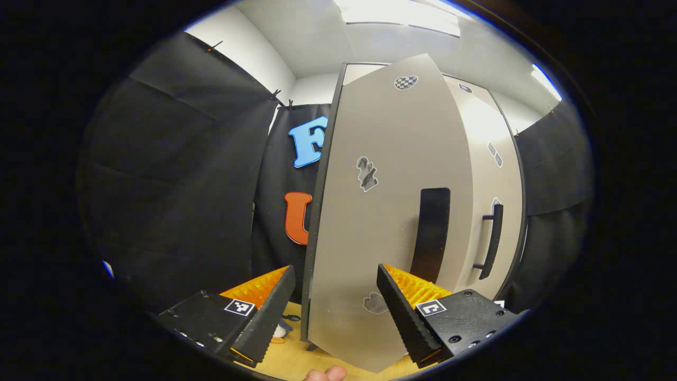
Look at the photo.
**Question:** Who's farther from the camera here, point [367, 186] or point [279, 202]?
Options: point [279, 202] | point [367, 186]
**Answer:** point [279, 202]

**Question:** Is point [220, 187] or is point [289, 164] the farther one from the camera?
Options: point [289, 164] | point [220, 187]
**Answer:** point [289, 164]

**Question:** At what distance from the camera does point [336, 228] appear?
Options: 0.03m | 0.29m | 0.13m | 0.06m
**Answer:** 0.29m

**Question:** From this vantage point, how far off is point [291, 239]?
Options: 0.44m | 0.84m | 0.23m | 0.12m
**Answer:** 0.84m

